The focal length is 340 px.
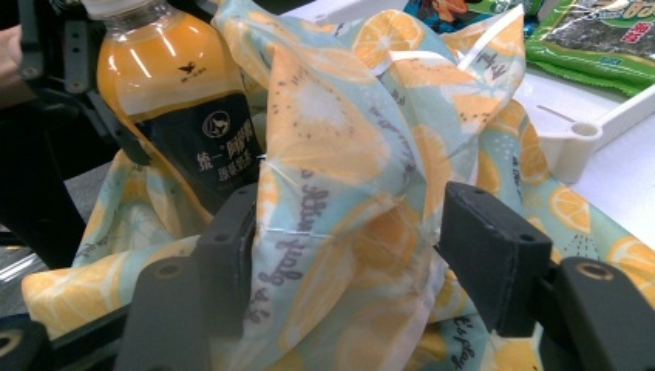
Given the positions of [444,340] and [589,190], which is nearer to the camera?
[444,340]

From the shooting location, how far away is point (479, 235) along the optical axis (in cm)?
8.0

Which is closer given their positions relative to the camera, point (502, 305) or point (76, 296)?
point (502, 305)

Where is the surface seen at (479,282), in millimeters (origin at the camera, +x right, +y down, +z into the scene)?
(37, 24, 82)

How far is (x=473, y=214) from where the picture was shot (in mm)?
83

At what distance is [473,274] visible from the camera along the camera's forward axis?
8.4 cm

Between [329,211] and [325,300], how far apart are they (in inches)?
0.95

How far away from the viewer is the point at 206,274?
71mm

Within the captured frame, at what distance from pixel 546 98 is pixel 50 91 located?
13.05 inches

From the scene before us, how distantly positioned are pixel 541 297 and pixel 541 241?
12 mm

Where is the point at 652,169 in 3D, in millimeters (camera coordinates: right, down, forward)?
(196, -9, 201)

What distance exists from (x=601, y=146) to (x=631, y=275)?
0.103 meters

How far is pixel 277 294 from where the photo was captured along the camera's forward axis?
75 mm

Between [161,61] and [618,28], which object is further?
[618,28]

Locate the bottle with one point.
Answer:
[166,93]

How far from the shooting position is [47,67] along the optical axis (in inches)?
6.57

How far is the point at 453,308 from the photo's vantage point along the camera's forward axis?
0.139 metres

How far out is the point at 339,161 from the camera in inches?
3.32

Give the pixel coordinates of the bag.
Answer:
(332, 132)
